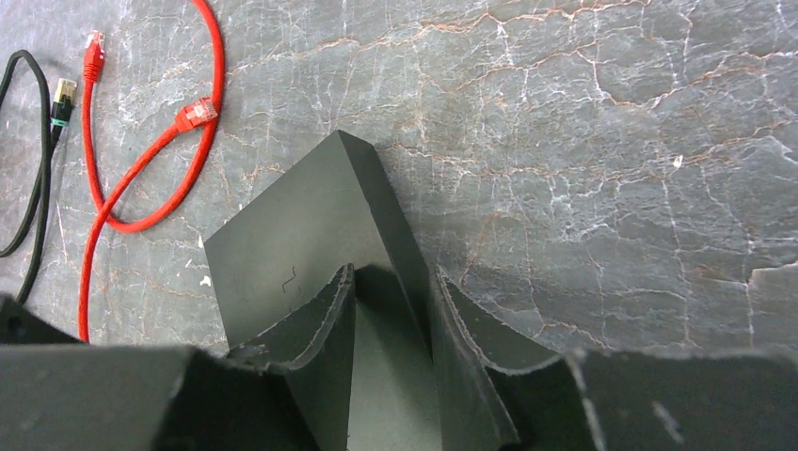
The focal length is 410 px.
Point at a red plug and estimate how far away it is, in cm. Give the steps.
Position in the image: (95, 54)
Edges: (92, 82), (96, 31)
Apparent size = √((96 − 92)² + (82 − 31)²) = 51 px
Actual size ≈ 4.4 cm
Depth = focal length × actual size ÷ apparent size = 410 × 4.4 ÷ 51 = 35.4 cm
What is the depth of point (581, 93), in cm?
14.0
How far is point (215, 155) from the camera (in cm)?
25.1
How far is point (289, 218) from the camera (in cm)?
17.0
